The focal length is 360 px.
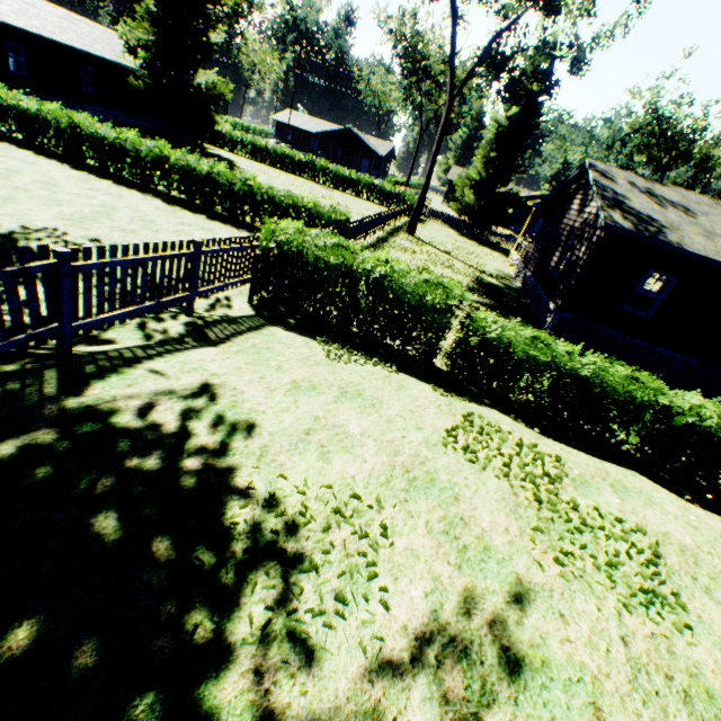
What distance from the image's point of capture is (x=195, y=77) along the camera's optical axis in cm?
3177

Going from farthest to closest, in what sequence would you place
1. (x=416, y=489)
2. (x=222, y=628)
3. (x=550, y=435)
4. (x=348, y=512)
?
(x=550, y=435)
(x=416, y=489)
(x=348, y=512)
(x=222, y=628)

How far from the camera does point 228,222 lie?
1545cm

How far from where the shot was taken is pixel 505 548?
337 centimetres

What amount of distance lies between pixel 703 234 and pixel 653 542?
46.0 ft

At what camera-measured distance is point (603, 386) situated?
7.68 metres

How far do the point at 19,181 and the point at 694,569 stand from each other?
1917 cm

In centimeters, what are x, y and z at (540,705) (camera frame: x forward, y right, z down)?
(223, 111, 214)

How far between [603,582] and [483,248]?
32.8 meters

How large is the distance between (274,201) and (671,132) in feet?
185

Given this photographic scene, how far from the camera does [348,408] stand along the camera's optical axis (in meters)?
5.16

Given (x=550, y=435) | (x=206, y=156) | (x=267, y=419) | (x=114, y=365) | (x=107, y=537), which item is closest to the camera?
(x=107, y=537)

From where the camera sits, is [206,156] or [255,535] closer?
[255,535]

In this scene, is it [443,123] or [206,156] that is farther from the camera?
[206,156]

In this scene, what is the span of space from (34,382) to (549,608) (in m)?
5.56

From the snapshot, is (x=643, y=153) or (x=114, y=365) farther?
(x=643, y=153)

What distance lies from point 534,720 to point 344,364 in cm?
552

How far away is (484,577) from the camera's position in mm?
3021

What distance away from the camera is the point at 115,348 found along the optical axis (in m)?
5.32

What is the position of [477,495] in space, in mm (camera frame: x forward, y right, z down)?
(3975, 1286, 1484)

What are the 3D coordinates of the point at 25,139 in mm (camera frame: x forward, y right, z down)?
(16656, -15485, -10228)

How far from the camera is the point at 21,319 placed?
408 centimetres

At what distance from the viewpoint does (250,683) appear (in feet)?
6.66
